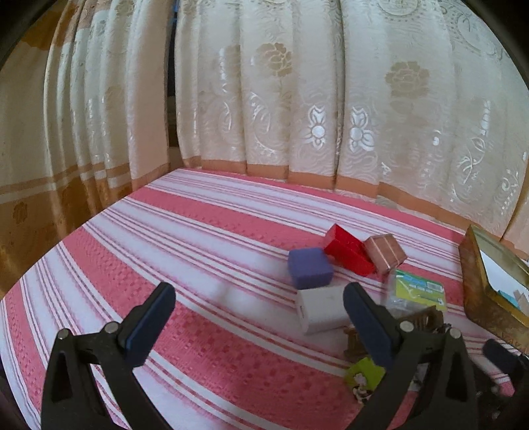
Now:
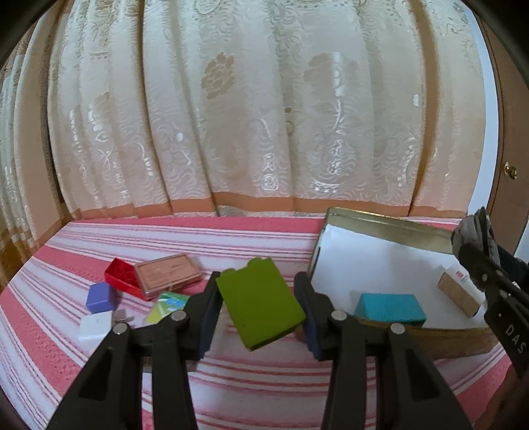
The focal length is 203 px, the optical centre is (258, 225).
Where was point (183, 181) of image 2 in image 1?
[362, 162]
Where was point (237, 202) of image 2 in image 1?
[395, 196]
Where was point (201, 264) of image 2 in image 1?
hidden
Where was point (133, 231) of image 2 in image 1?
[293, 197]
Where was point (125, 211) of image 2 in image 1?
[273, 172]
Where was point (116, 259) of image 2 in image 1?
[337, 225]
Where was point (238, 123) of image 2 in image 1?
[420, 129]
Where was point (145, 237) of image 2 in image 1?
[315, 206]
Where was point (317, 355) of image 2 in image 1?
on the gripper
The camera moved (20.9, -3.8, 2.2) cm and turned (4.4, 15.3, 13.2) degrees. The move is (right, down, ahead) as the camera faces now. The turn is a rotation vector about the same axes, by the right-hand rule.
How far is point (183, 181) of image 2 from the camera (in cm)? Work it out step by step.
Match in image 1: (362, 162)
Lens distortion: too large to triangulate
Depth by eye ≈ 34.9 cm
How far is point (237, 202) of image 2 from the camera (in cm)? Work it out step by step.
Match in image 1: (395, 196)
Lens distortion: too large to triangulate
Depth by eye ≈ 39.6 cm
